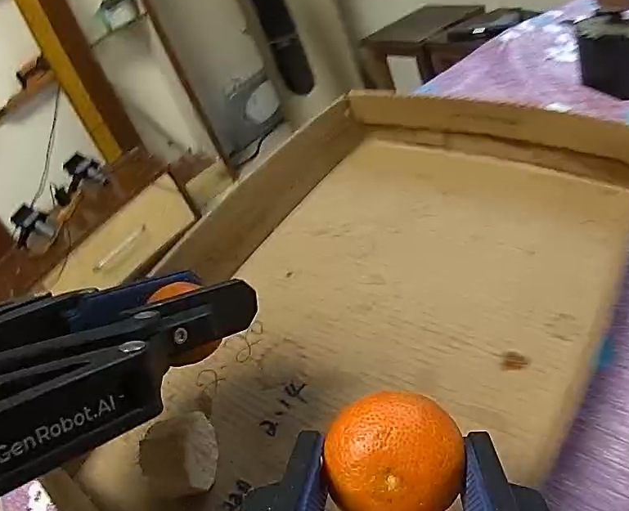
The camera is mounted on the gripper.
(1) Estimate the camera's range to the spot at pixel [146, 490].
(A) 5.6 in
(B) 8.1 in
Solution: B
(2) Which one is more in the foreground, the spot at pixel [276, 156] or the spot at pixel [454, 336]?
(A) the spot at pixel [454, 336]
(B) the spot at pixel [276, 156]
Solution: A
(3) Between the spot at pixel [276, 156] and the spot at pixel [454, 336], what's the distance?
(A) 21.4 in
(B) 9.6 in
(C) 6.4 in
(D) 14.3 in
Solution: C
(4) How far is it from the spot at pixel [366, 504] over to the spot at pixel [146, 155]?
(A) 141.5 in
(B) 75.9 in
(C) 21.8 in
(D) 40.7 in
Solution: B
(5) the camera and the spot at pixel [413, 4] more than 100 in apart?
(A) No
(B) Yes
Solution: A
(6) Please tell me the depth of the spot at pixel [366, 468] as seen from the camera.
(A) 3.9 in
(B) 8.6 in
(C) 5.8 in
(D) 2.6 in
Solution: A
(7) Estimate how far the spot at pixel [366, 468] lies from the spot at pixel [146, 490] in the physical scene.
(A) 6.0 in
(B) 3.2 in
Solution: A
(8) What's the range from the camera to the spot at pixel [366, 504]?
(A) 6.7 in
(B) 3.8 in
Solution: B
